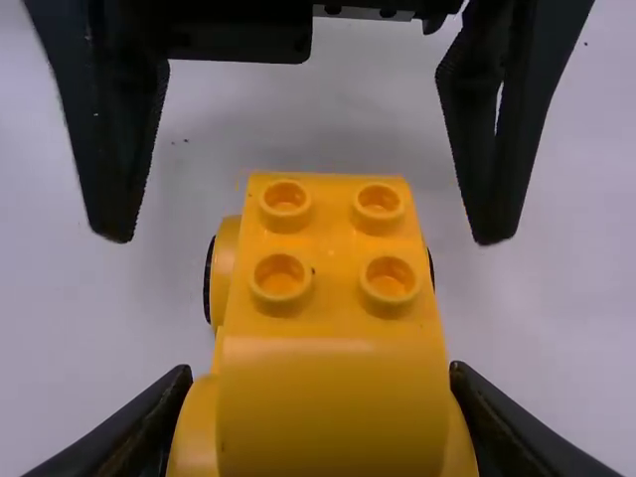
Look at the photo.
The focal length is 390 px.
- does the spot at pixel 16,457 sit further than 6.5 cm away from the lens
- Yes.
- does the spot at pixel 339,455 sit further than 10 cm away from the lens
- No.
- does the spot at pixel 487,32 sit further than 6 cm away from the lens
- Yes.
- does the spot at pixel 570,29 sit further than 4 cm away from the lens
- Yes.
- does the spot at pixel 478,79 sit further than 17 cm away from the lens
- No.
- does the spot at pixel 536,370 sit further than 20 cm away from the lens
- No.
